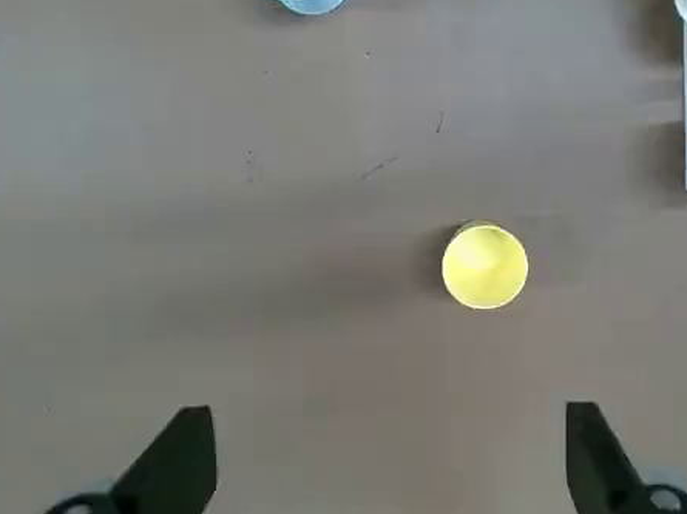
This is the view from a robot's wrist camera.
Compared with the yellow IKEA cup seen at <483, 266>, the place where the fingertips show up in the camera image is lower.
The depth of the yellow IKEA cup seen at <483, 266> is 21 inches.
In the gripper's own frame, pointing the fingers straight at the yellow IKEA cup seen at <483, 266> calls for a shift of 2 inches right and 2 inches down.
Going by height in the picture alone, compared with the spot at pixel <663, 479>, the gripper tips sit higher.
